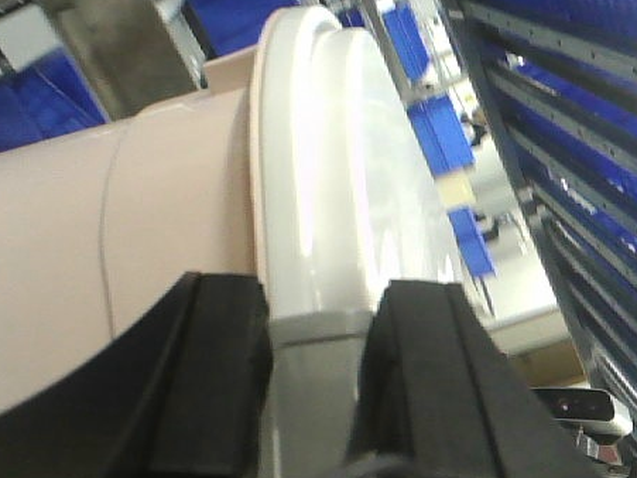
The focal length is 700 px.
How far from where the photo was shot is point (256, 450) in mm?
94

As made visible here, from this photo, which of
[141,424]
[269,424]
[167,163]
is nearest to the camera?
[141,424]

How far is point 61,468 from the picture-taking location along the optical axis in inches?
2.54

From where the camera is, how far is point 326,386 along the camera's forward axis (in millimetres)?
114

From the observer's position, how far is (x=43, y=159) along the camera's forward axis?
0.605 ft

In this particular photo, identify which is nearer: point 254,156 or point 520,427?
point 520,427

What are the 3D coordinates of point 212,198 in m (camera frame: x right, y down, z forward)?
(-0.023, -0.009, 0.150)

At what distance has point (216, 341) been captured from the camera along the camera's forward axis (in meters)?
0.095

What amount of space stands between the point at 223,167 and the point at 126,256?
0.029 m

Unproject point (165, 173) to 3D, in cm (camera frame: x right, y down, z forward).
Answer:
(-3.5, -1.5, 15.7)

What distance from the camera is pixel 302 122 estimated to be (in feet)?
0.421

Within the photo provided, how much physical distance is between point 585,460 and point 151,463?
0.045m

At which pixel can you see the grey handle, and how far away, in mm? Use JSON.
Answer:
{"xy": [317, 362], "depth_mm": 115}

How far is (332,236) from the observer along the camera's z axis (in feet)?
0.390

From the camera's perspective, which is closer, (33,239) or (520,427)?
(520,427)

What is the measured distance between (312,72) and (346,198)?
35 millimetres

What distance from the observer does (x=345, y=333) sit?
0.116 meters
